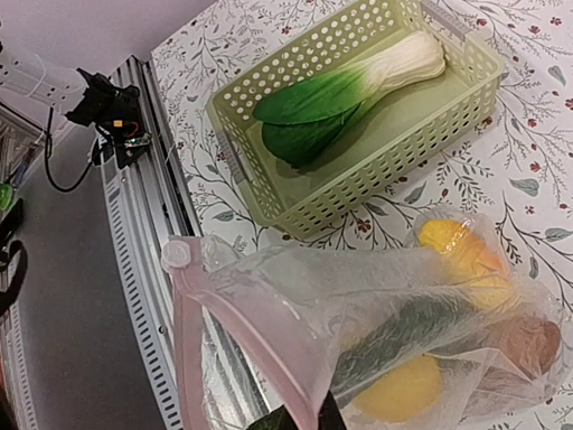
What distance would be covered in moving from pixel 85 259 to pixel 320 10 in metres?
0.569

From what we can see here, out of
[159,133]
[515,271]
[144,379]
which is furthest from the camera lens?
[159,133]

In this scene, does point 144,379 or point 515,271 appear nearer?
point 515,271

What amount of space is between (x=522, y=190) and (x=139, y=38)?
2.606ft

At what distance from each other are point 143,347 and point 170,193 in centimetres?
22.5

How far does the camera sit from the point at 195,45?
667 mm

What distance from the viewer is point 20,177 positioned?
32.89 inches

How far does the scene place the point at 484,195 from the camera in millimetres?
357

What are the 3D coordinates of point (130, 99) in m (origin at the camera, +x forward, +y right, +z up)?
(0.637, -0.287, 0.209)

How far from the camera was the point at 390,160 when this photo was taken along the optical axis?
35.9cm

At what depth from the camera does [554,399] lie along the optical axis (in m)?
0.261

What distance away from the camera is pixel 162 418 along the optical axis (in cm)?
42.5

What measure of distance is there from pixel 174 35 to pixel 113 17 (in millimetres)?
143

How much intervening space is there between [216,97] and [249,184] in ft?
0.475

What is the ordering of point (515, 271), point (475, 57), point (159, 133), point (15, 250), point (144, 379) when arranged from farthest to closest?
1. point (15, 250)
2. point (159, 133)
3. point (144, 379)
4. point (475, 57)
5. point (515, 271)

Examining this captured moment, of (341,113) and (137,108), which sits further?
(137,108)

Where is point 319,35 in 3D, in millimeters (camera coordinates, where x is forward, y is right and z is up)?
(440, 40, 224)

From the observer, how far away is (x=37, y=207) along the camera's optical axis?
73.3 cm

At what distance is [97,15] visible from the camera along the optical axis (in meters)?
0.660

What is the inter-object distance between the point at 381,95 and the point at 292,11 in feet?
0.923

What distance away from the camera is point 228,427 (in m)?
0.387

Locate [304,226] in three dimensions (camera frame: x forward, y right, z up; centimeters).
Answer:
(39.6, 1.9, -1.2)

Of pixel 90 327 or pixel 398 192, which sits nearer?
pixel 398 192
